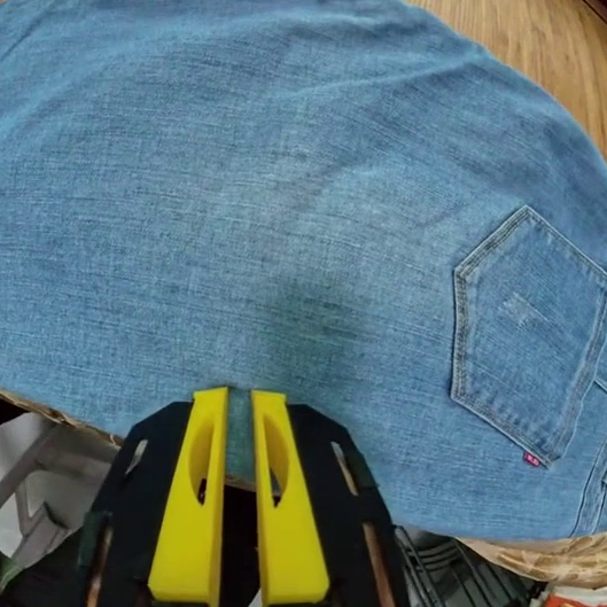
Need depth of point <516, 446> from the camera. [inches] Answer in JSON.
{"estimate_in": 6.9}
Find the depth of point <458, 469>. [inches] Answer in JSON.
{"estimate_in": 6.5}
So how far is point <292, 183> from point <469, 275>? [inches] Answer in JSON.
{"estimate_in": 4.0}
